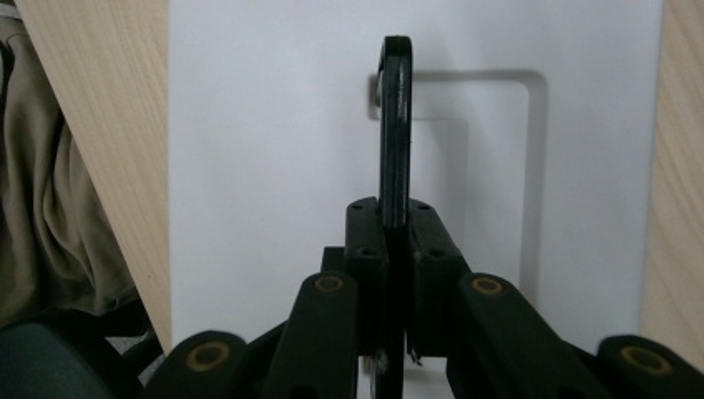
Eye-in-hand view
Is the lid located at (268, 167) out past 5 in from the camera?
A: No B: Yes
B
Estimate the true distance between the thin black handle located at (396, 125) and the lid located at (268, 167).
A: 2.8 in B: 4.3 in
B
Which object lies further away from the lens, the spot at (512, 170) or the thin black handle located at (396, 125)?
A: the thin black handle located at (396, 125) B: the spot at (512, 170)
B
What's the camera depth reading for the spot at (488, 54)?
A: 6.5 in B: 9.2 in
A
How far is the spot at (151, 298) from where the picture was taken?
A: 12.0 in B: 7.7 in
B
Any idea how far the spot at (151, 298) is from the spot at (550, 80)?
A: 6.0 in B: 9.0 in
B
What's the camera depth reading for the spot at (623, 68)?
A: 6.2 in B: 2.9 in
A
